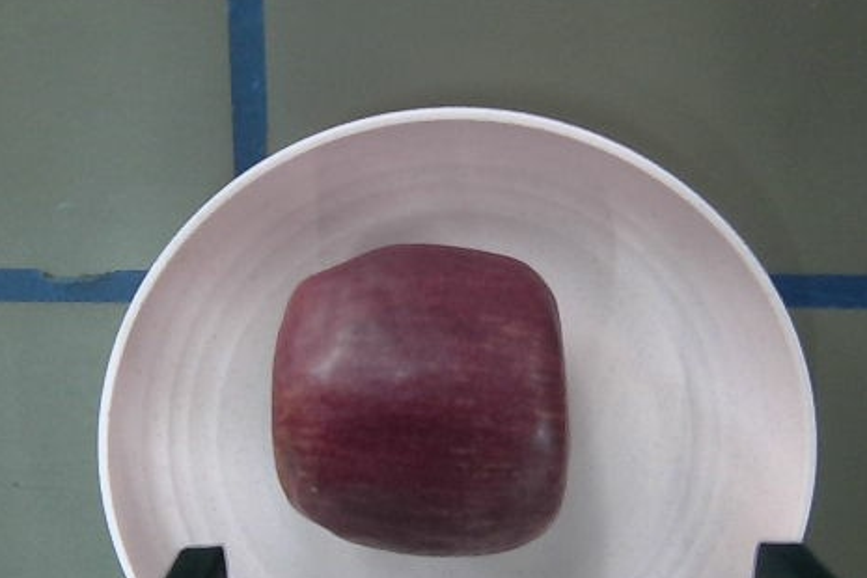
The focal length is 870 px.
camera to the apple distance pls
Approx. 179 mm.
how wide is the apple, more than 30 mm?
Yes.
